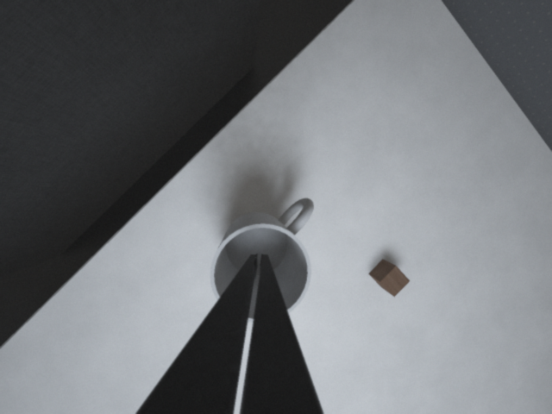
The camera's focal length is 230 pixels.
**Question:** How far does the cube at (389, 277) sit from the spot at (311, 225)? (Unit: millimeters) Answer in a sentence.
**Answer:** As the crow flies, the spot at (311, 225) to the cube at (389, 277) is 111 mm.

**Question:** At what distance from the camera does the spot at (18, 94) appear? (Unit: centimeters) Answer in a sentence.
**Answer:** The spot at (18, 94) appears at a camera distance of 30.7 cm.

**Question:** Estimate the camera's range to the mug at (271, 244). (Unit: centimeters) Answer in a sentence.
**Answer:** Measured from the camera, the mug at (271, 244) is 27.8 cm away.

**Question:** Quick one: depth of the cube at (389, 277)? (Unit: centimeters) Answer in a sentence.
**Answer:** The camera sees the cube at (389, 277) at a depth of 27.5 cm.

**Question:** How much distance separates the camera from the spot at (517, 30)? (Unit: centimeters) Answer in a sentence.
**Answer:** In camera coordinates, the spot at (517, 30) has a depth of 41.8 cm.

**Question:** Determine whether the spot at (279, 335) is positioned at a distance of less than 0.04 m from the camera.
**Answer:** No.

